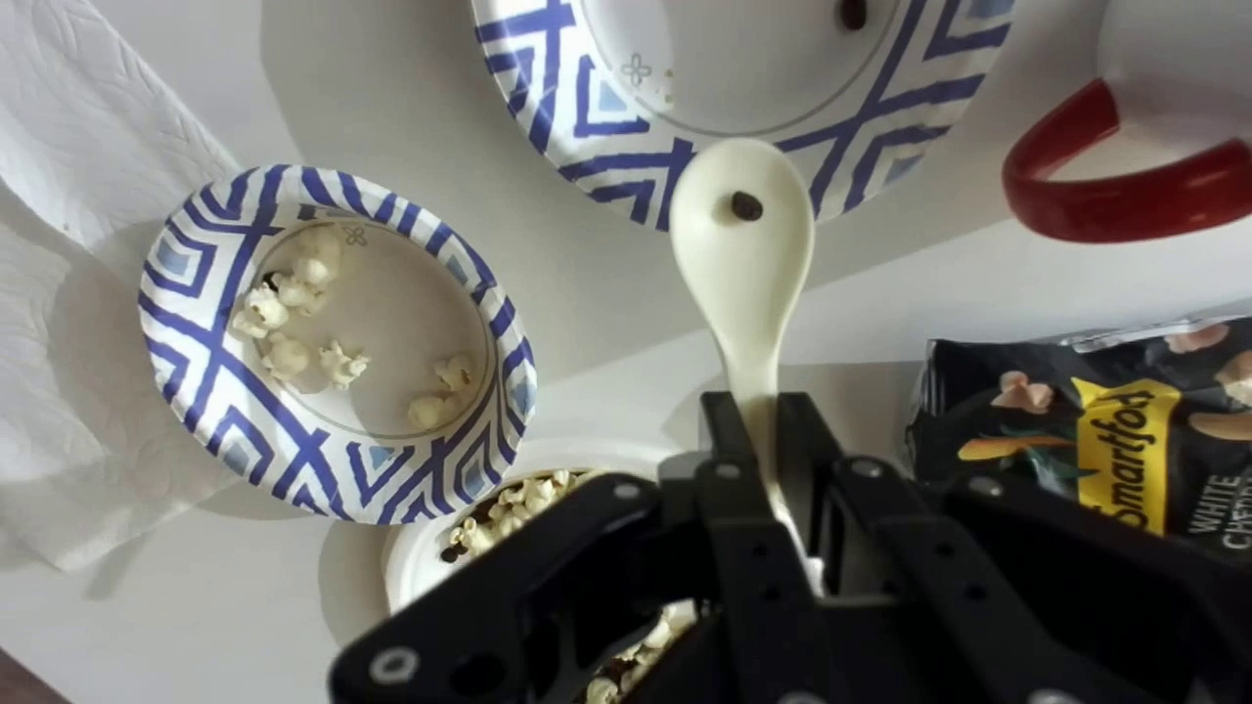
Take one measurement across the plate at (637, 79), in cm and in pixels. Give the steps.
Real span ≈ 13.2 cm
Edges: (514, 115), (961, 115)
Span in pixels = 961 − 514 = 447 px
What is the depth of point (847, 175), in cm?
22.1
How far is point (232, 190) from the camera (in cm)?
23.8
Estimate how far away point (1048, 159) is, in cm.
20.7
